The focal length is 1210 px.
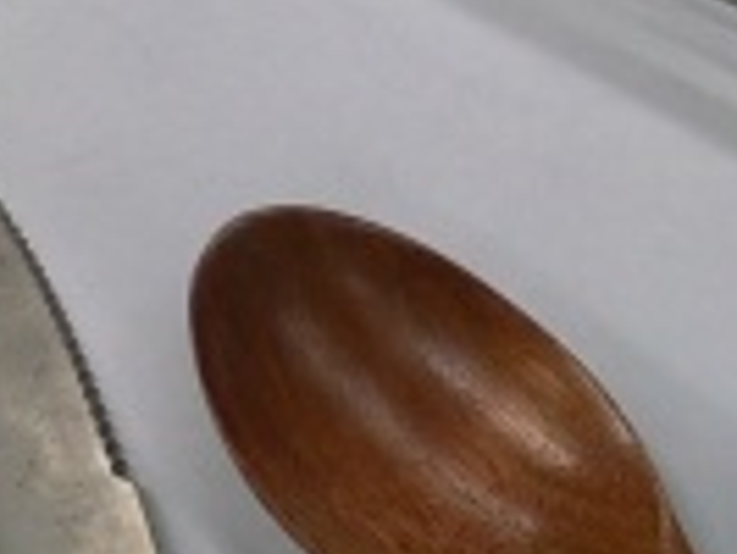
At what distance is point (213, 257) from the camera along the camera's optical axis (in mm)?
152

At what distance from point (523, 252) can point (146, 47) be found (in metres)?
0.07

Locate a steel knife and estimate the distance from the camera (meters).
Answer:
(47, 473), 0.149 meters

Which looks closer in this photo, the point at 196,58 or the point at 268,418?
the point at 268,418

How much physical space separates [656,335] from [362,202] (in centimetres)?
4.5

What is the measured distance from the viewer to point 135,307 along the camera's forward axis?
0.549 feet

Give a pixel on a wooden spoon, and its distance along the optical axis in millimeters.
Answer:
[423, 434], 145 millimeters

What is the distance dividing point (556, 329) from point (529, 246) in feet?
0.05

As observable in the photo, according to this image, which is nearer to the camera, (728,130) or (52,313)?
(52,313)

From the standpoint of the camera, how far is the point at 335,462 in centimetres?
14.2

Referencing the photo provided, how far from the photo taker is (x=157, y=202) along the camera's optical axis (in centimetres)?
18.0

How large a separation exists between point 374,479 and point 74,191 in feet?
0.23

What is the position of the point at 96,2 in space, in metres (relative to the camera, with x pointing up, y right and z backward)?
(0.049, -0.048, -0.207)

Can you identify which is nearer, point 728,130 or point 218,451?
point 218,451

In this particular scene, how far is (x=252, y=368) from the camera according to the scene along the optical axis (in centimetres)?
14.6

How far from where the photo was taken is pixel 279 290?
151 millimetres

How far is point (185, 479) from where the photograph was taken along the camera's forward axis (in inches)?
5.97

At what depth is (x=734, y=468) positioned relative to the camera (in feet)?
0.52

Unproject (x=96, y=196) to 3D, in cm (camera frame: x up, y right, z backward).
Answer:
(1.2, -4.2, -18.0)
